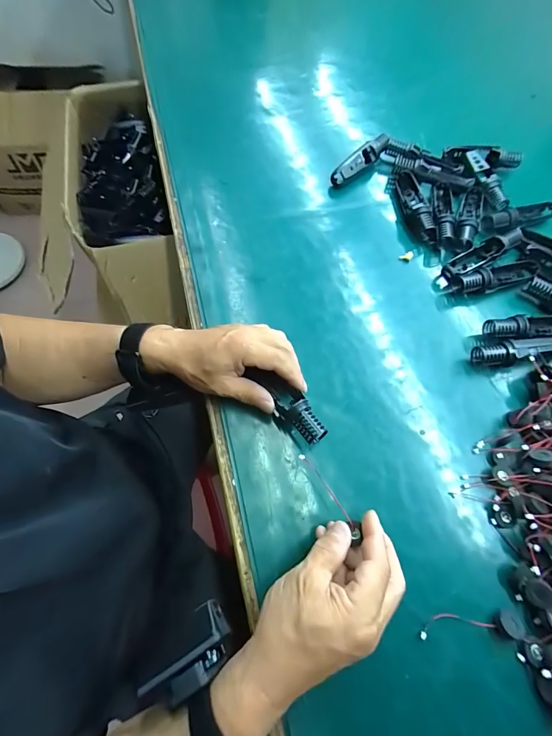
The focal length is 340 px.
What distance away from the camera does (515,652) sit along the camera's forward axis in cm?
29.0

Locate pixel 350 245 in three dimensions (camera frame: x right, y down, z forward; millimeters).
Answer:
(103, -168, 463)

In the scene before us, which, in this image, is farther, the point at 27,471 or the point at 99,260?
the point at 99,260

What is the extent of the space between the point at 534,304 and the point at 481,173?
226 millimetres

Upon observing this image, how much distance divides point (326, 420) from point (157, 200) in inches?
23.01

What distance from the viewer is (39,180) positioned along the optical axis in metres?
1.28

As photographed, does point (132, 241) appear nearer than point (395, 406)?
No

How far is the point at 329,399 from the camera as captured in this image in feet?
1.24

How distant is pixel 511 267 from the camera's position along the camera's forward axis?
453 mm

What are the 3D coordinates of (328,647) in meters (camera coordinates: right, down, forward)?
(0.035, 0.186, 0.225)

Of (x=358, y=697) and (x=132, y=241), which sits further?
(x=132, y=241)

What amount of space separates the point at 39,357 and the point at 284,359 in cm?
24.8

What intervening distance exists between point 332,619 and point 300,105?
0.76 metres

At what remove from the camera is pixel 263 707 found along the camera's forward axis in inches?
8.80

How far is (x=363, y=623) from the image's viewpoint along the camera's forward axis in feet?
0.75

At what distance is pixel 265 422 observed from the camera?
0.37 metres

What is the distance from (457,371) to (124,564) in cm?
42.2

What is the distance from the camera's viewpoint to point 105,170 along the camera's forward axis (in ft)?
2.44

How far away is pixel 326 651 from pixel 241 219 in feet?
1.60

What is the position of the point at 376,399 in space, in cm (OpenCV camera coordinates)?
(11.3, 3.6, 38.0)

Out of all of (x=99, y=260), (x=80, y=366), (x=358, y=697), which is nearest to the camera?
(x=358, y=697)

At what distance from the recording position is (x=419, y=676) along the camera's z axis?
28.6 cm

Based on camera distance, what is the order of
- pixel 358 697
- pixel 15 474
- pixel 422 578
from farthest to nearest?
1. pixel 422 578
2. pixel 358 697
3. pixel 15 474
